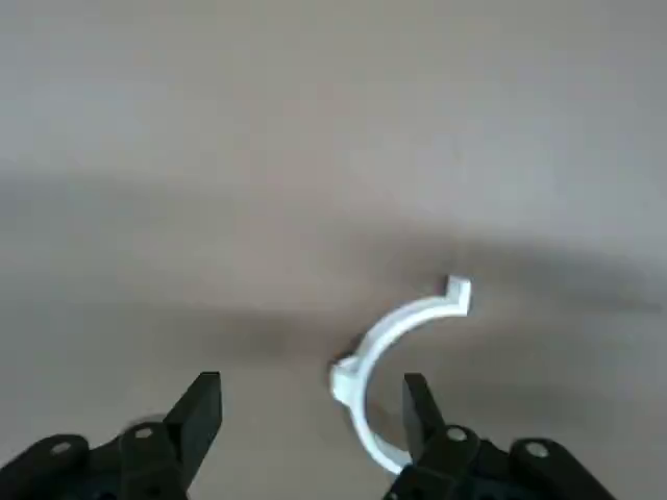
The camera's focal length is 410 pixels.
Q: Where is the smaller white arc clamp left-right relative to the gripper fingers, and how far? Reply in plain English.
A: From here, 0.016 m to the right.
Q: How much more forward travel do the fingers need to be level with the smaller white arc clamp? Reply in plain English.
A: Something like 0.098 m.
